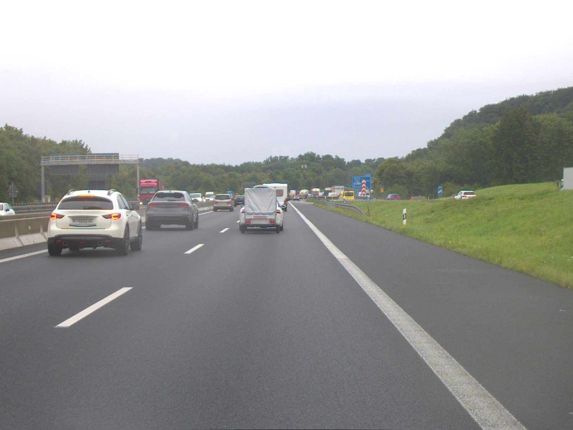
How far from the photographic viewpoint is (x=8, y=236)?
3227 cm

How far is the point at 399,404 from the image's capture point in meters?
8.97

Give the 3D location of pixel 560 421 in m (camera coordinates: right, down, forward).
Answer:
(1.84, 1.38, 8.23)

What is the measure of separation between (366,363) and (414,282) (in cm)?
996

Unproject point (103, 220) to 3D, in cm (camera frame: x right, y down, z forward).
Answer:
(-434, 12, 2914)

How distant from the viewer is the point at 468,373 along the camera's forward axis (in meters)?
10.4

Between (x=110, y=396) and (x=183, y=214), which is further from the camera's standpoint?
(x=183, y=214)

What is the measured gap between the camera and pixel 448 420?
8.26 m

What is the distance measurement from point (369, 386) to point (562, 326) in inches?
205

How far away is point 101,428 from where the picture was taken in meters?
7.97

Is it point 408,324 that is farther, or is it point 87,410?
point 408,324

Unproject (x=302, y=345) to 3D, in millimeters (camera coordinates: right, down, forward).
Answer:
(160, 1279, 12105)

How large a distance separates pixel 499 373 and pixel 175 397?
9.61 feet

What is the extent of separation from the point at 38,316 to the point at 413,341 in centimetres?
500

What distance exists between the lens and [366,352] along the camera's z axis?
1151 cm

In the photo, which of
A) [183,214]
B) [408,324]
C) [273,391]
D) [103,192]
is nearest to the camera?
[273,391]

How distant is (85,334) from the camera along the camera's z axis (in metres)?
13.3

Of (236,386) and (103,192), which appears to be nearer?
(236,386)

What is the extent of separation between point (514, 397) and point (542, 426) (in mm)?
1210

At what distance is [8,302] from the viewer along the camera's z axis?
55.5 feet

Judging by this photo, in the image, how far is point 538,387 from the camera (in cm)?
973

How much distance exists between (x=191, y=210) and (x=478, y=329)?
38.2 m

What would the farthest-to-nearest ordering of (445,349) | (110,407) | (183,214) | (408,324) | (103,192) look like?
1. (183,214)
2. (103,192)
3. (408,324)
4. (445,349)
5. (110,407)
